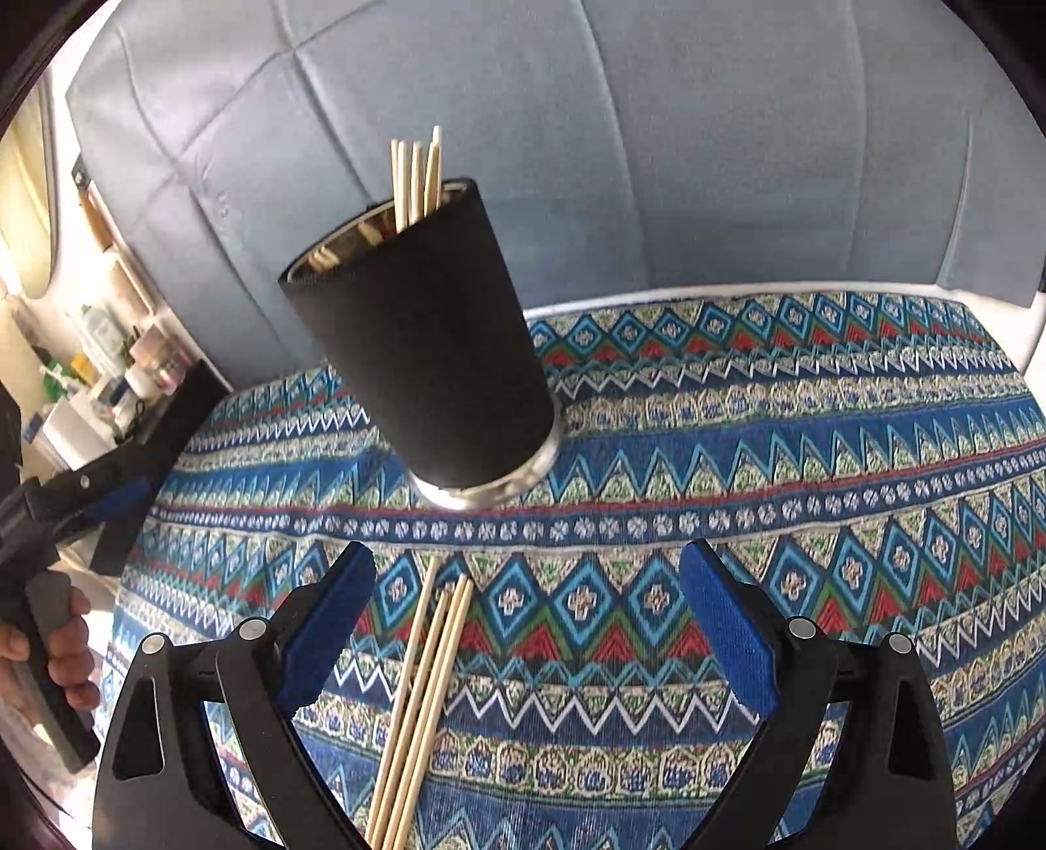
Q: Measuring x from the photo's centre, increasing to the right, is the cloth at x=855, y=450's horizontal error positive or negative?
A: Positive
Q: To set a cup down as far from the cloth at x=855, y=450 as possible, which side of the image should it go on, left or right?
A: Left
